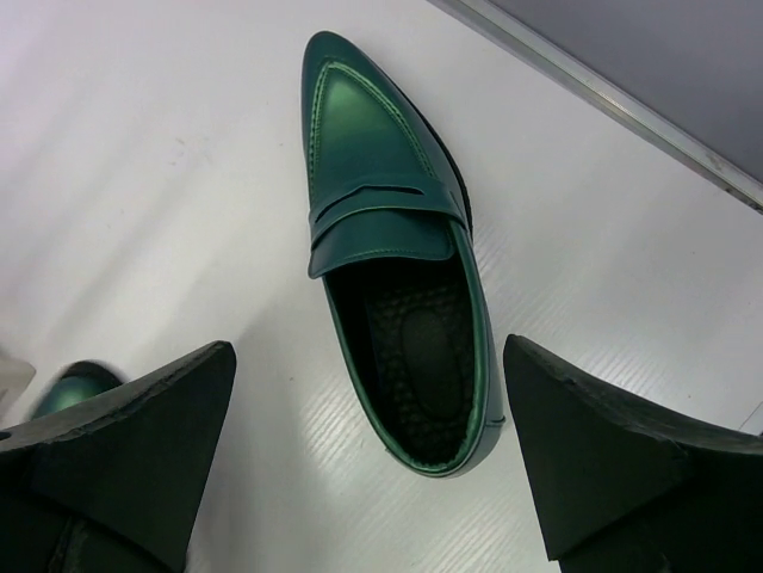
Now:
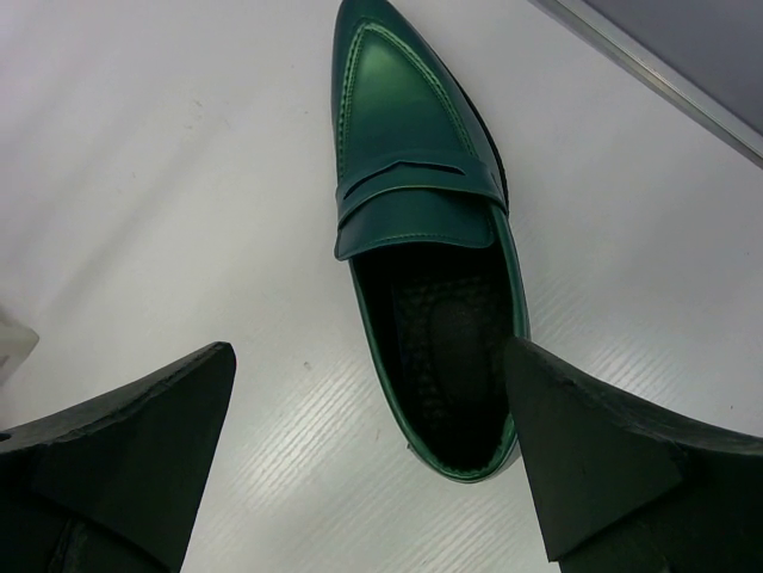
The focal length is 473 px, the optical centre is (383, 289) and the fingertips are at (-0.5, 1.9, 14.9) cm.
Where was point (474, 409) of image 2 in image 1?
[447, 410]
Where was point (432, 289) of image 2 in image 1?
[403, 301]
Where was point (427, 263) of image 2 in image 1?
[397, 277]
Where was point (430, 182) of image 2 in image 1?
[393, 202]
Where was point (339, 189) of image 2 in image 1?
[311, 213]
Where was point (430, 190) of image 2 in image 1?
[393, 210]
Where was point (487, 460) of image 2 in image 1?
[454, 453]
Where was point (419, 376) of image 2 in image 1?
[394, 383]
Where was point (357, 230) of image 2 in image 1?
[327, 250]
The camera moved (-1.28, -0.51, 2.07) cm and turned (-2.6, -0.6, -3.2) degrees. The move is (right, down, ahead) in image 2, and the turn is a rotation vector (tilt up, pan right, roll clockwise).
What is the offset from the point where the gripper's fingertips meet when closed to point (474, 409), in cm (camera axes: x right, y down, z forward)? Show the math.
Same point in image 1: (447, 410)
Lens distortion: small
Without the rotation = (447, 410) rotated by (2.6, 0.6, 3.2) degrees = (445, 391)
Disparity in x = 445 − 474 = -29 px
Pixels from centre = 445 − 383 = 62 px
Depth = (focal length × move right − pixels from centre × move ahead) / disparity = (473 × (-1.28) − 62 × 2.07) / (-29) = (-605.44 − 128.34) / (-29) = -733.78 / (-29) = 25.3 cm
Right of the camera = (x − centre x) × depth / focal length = (474 − 383) × 25.3 / 473 = 4.9 cm
Down from the camera = (y − centre y) × depth / focal length = (409 − 289) × 25.3 / 473 = 6.4 cm
From the fingertips = (right, down, depth) − fingertips = (4.9, 6.4, 25.3) − (-0.5, 1.9, 14.9) = (5.4, 4.5, 10.4) cm
Between the fingers? no
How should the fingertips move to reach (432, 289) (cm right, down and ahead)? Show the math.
Same point in image 1: (403, 301)
Lens distortion: small
Without the rotation = (403, 301) rotated by (2.6, 0.6, 3.2) degrees = (408, 281)
Disparity in x = 408 − 432 = -24 px
Pixels from centre = 408 − 383 = 25 px
Depth = (focal length × move right − pixels from centre × move ahead) / disparity = (473 × (-1.28) − 25 × 2.07) / (-24) = (-605.44 − 51.75) / (-24) = -657.19 / (-24) = 27.4 cm
Right of the camera = (x − centre x) × depth / focal length = (432 − 383) × 27.4 / 473 = 2.8 cm
Down from the camera = (y − centre y) × depth / focal length = (289 − 289) × 27.4 / 473 = 0.0 cm
From the fingertips = (right, down, depth) − fingertips = (2.8, 0.0, 27.4) − (-0.5, 1.9, 14.9) = (3.3, -1.9, 12.5) cm
Between the fingers? no
